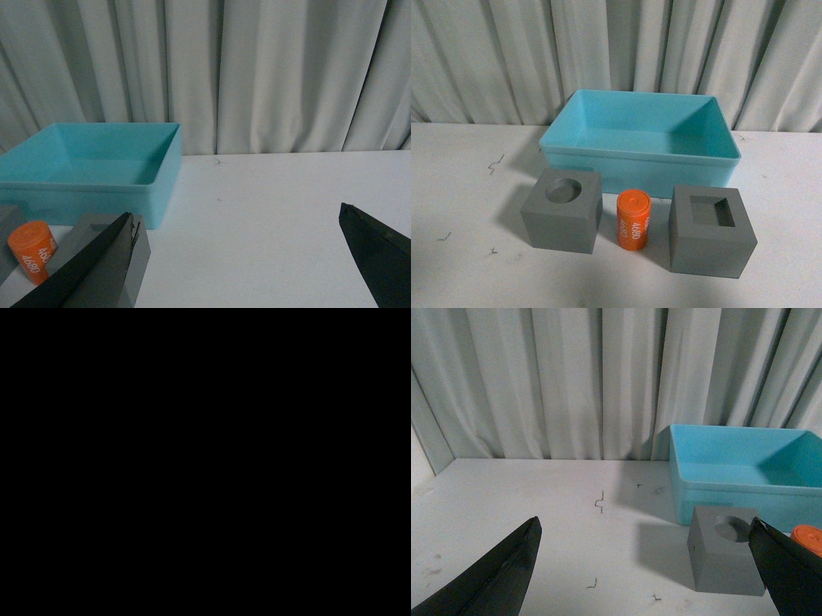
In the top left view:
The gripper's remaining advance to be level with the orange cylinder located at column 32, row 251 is 14.0 centimetres.
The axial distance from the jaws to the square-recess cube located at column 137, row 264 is 14.8 centimetres.
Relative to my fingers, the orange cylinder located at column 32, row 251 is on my left.
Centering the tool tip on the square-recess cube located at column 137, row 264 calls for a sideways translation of 10.0 centimetres to the left.
